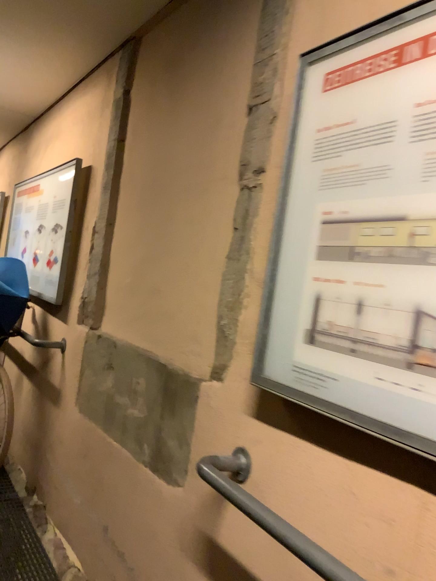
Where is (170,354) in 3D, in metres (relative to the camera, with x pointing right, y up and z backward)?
(-0.19, -0.28, -1.93)

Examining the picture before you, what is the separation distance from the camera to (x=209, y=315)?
67.2 inches

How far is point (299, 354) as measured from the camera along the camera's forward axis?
1.17m

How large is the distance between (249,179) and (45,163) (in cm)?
286

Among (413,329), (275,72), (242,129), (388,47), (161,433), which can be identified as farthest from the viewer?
(161,433)

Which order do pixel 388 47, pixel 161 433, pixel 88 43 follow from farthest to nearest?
pixel 88 43 → pixel 161 433 → pixel 388 47

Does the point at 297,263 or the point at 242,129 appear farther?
the point at 242,129

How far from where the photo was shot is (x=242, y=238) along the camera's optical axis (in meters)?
1.56

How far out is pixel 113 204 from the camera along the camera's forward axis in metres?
2.67

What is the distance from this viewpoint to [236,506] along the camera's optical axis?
3.64 ft

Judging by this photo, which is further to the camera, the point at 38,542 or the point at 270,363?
the point at 38,542

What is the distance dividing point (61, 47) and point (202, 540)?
2.64 metres

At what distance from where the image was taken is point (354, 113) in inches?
44.2

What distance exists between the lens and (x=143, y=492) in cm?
184

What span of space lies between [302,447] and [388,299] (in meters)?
0.43

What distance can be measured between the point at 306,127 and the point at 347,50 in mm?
197

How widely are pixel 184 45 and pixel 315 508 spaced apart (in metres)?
1.97

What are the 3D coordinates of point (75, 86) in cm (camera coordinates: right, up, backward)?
(-99, 138, -337)

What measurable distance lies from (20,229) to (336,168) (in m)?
3.72

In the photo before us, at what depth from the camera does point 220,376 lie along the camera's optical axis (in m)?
1.54

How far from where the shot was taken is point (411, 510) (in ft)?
2.97

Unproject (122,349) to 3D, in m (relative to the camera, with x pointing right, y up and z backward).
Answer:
(-0.43, -0.30, -2.20)

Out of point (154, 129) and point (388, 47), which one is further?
point (154, 129)
